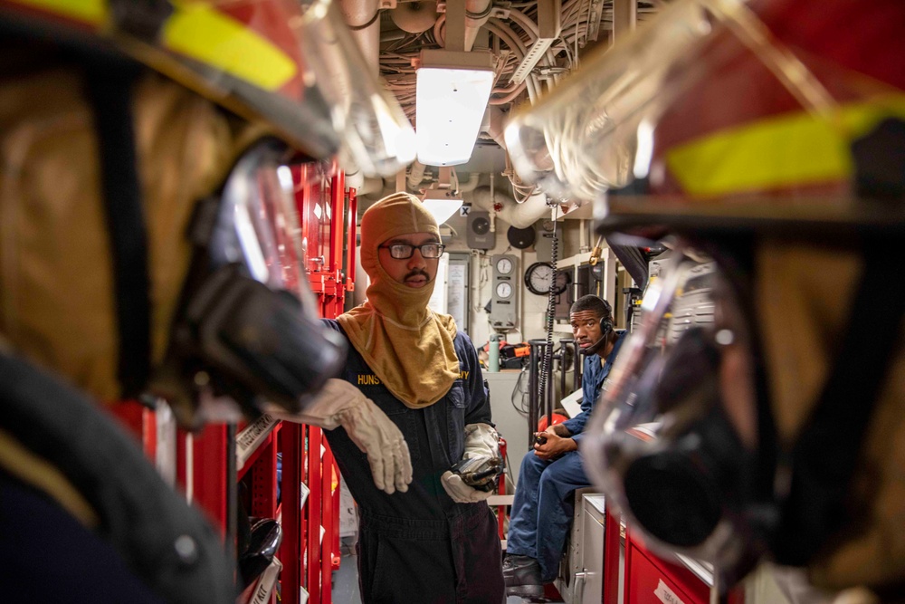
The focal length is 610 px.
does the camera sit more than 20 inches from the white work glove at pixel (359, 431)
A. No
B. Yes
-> B. Yes
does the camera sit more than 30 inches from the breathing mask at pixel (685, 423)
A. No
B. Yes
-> A. No
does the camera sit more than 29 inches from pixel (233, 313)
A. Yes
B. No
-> B. No
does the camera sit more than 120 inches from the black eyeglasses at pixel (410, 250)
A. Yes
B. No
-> B. No
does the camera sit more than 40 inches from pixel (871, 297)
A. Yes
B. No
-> B. No
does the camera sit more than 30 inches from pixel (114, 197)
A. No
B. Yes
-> A. No
